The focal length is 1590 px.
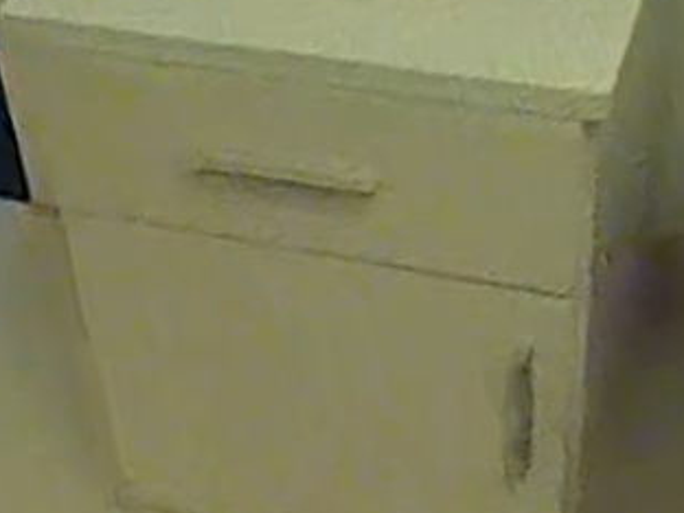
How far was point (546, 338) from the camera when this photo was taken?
1.07 metres

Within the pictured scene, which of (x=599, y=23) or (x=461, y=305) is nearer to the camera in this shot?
(x=599, y=23)

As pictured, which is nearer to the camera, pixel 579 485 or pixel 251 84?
pixel 251 84

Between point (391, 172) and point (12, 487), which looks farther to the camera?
point (12, 487)

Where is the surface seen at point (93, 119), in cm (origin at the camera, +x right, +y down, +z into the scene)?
(-16.0, -8.8, 101.0)

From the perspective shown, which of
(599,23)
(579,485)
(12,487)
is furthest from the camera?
(12,487)

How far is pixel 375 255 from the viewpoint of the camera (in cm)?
103.6

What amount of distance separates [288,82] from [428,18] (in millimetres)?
103

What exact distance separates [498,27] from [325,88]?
0.379 ft

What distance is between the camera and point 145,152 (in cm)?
102.1

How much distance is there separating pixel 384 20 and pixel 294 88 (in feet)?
0.29

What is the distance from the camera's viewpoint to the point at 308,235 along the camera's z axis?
1.04 metres

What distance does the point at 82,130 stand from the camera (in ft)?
3.37

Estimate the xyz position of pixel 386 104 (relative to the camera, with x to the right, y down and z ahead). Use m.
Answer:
(0.027, -0.090, 0.937)

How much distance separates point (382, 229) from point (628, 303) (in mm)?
355

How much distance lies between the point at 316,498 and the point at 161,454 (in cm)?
13.8

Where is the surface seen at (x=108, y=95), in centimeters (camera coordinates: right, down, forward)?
(-14.7, -10.2, 99.5)

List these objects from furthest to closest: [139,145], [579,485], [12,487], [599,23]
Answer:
[12,487] > [579,485] > [139,145] > [599,23]

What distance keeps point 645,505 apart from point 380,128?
1.540ft

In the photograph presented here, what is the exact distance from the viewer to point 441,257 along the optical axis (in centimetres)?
102.1

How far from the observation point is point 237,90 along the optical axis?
970mm

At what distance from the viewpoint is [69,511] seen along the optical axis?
1.37 meters

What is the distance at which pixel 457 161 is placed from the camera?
0.95 metres
